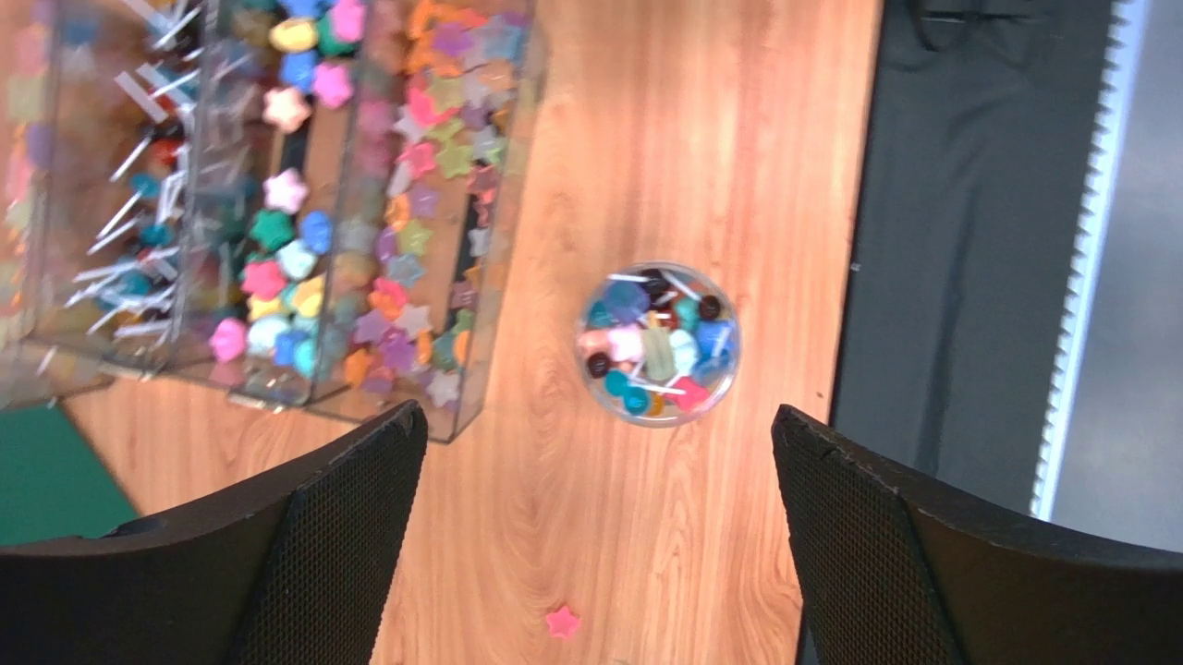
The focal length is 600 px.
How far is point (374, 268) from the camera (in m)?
0.350
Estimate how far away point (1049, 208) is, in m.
0.324
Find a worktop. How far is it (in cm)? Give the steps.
Position in the image: (666, 139)
Opposite edges: (502, 314), (834, 360)
Size in the image = sqrt((834 - 502)^2 + (360 - 314)^2) = 335 px
Actual size: about 19.8 cm
Depth = focal length * actual size / size in the image = 600 * 19.8 / 335 = 35.5 cm
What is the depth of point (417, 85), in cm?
32.7
